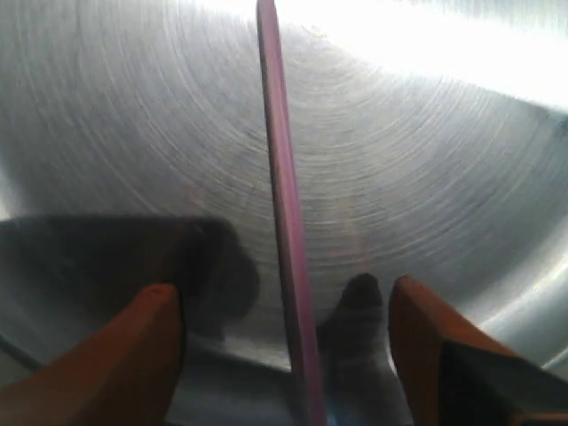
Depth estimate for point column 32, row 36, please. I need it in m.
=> 0.112 meters
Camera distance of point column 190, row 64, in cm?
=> 11.8 centimeters
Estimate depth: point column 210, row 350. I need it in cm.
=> 12.5 centimeters
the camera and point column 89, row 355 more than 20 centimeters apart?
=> No
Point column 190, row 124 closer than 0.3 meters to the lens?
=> Yes
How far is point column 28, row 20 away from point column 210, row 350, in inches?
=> 3.9 inches
